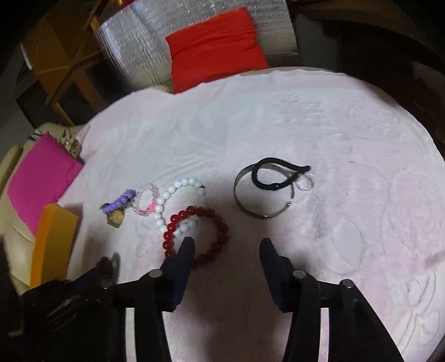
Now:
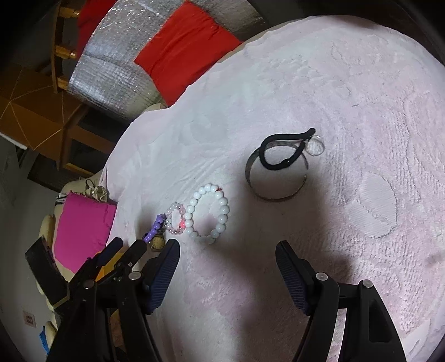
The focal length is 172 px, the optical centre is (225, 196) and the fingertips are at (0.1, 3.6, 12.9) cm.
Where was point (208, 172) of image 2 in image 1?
[195, 167]
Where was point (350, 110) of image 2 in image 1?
[345, 164]
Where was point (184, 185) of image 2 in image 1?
[165, 170]
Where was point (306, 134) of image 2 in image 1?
[302, 169]
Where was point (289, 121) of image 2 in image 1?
[288, 152]
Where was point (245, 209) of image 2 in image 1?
[222, 214]
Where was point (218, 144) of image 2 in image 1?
[214, 146]
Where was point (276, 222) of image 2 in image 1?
[250, 235]
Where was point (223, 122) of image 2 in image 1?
[225, 129]
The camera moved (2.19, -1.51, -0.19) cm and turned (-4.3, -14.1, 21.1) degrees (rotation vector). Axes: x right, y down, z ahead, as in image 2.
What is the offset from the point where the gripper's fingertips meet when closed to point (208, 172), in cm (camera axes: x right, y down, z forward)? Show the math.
Same point in image 1: (195, 167)
Lens distortion: small
With the camera's turn undone = (195, 167) rotated by (4.3, 14.1, -21.1) degrees = (226, 160)
Disparity in x = 226 - 208 = 18 px
Pixels from centre = 226 - 225 = 1 px
Depth = (focal length * move right - pixels from centre * move ahead) / disparity = (172 * 2.19 - 1 * (-0.19)) / 18 = (376.68 - (-0.19)) / 18 = 376.87 / 18 = 20.9 cm
Right of the camera = (x - centre x) * depth / focal length = (208 - 225) * 20.9 / 172 = -2.1 cm
Down from the camera = (y - centre y) * depth / focal length = (172 - 196) * 20.9 / 172 = -2.9 cm
Offset = (right, down, depth) - fingertips = (-2.1, -2.9, 20.9) - (0.1, 3.6, 12.9) = (-2.2, -6.5, 8.0) cm
Would the fingertips close on that exact spot? no
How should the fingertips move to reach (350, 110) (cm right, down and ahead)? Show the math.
Same point in image 1: (345, 164)
Lens distortion: too large to triangulate
Estimated depth ~ 11.6 cm
Right of the camera ~ 12.0 cm
Down from the camera ~ -8.2 cm
Offset = (right, down, depth) - fingertips = (12.0, -8.2, 11.6) - (0.1, 3.6, 12.9) = (11.9, -11.8, -1.3) cm
Would the fingertips close on that exact spot? no
